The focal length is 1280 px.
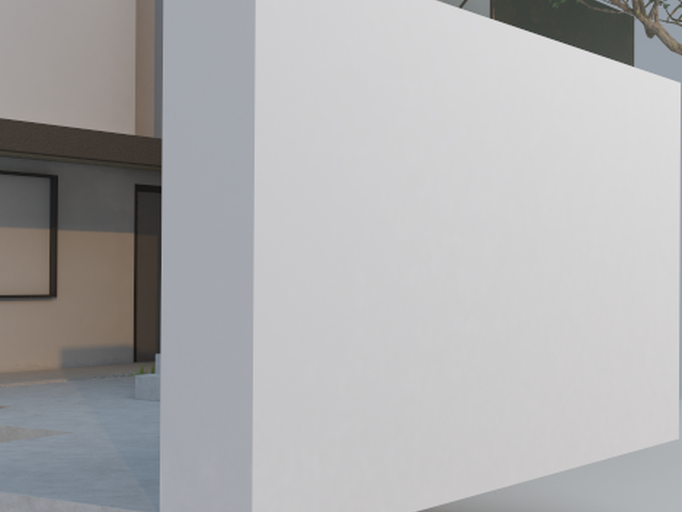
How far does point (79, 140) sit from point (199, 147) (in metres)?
6.79

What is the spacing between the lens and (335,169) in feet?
17.6

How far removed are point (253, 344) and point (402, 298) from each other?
100 cm

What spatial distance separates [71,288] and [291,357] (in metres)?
9.39

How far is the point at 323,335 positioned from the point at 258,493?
2.34ft

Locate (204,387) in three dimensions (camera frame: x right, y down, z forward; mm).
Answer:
(-529, 516, 5119)

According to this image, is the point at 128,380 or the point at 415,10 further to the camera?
the point at 128,380

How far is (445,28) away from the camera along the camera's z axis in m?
6.05

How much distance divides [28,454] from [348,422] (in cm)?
233

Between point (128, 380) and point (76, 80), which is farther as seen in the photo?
point (76, 80)

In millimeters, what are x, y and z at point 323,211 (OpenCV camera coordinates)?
(-68, -182, 5312)

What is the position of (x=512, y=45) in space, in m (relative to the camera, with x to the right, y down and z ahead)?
(0.88, -1.08, 6.55)

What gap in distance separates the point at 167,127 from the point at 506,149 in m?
1.97

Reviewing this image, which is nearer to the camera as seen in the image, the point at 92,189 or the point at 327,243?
the point at 327,243

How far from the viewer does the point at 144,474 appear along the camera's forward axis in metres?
6.28

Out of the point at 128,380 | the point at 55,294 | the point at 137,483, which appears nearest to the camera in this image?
the point at 137,483

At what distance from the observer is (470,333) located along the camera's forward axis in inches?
245

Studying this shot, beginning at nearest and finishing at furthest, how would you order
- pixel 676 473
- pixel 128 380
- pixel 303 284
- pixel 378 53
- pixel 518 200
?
pixel 303 284 → pixel 378 53 → pixel 518 200 → pixel 676 473 → pixel 128 380

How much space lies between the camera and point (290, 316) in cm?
514

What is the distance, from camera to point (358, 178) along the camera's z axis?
550 centimetres

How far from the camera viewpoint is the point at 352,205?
5469mm

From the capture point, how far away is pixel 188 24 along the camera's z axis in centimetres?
520

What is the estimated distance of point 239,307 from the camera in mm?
5016
